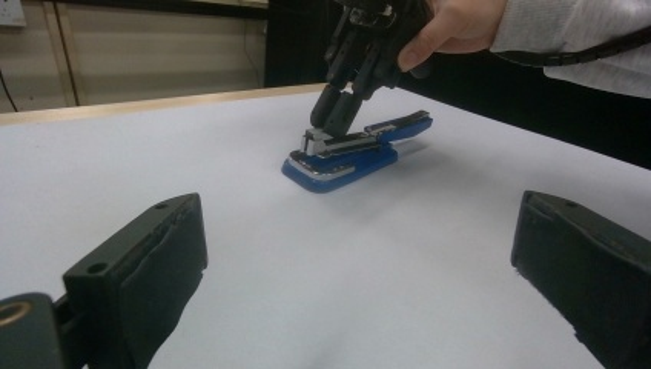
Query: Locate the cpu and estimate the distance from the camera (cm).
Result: Cpu not visible
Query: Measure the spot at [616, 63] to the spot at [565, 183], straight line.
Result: About 16.3 cm
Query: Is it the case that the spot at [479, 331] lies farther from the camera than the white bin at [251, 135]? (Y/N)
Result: White bin not found
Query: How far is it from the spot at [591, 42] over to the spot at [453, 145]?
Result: About 19.0 cm
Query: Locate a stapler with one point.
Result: [346, 160]
